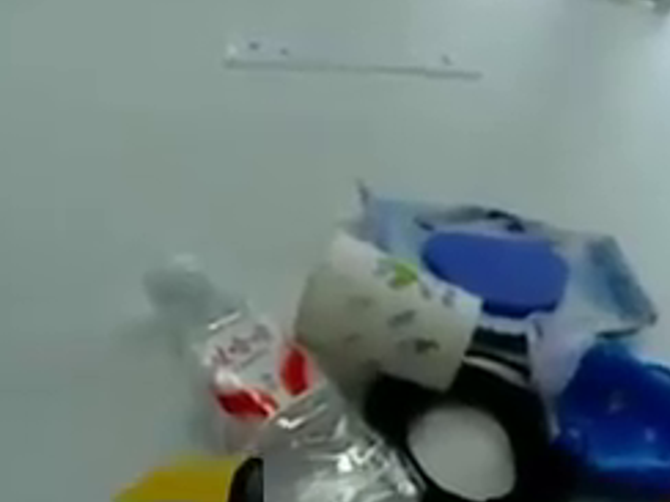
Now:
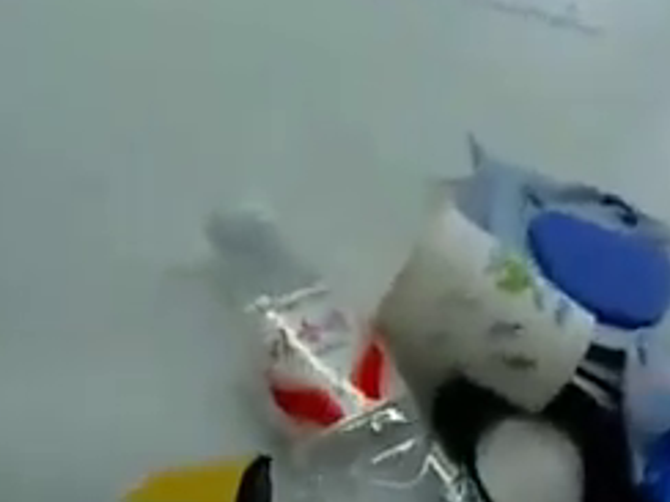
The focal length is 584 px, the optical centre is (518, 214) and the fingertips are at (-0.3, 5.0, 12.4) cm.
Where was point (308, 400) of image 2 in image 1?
[245, 400]
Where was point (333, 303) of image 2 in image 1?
[256, 319]
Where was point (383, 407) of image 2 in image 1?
[308, 398]
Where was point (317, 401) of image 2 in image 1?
[252, 400]
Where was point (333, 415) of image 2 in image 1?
[266, 410]
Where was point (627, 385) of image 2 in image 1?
[532, 361]
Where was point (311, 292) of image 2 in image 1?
[237, 316]
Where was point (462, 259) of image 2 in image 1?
[354, 268]
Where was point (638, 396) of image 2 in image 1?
[542, 368]
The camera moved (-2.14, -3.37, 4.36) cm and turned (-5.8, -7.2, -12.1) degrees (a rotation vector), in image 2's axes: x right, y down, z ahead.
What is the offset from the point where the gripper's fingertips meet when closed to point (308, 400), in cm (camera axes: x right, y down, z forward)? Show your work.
Match in image 1: (245, 400)
Lens distortion: large, but it has little effect on this depth
Without the rotation = (245, 400) rotated by (5.8, 7.2, 12.1) degrees = (310, 280)
Shift in y = 280 - 400 = -120 px
Pixels from centre = 280 - 214 = 66 px
Depth = (focal length * move down - pixels from centre * move ahead) / shift = (584 * (-3.37) - 66 * 4.36) / (-120) = (-1968.08 - 287.76) / (-120) = -2255.84 / (-120) = 18.8 cm
Right of the camera ≈ -7.4 cm
Down from the camera ≈ 6.6 cm
Offset = (right, down, depth) - fingertips = (-7.4, 6.6, 18.8) - (-0.3, 5.0, 12.4) = (-7.1, 1.6, 6.4) cm
Between the fingers? no
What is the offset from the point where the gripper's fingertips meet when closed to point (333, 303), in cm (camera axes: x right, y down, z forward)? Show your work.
Match in image 1: (256, 319)
Lens distortion: large, but it has little effect on this depth
Without the rotation = (256, 319) rotated by (5.8, 7.2, 12.1) degrees = (332, 209)
Shift in y = 209 - 303 = -94 px
Pixels from centre = 209 - 214 = -5 px
Depth = (focal length * move down - pixels from centre * move ahead) / shift = (584 * (-3.37) - (-5) * 4.36) / (-94) = (-1968.08 - (-21.8)) / (-94) = -1946.28 / (-94) = 20.7 cm
Right of the camera ≈ -6.9 cm
Down from the camera ≈ 3.3 cm
Offset = (right, down, depth) - fingertips = (-6.9, 3.3, 20.7) - (-0.3, 5.0, 12.4) = (-6.6, -1.7, 8.3) cm
Between the fingers? no
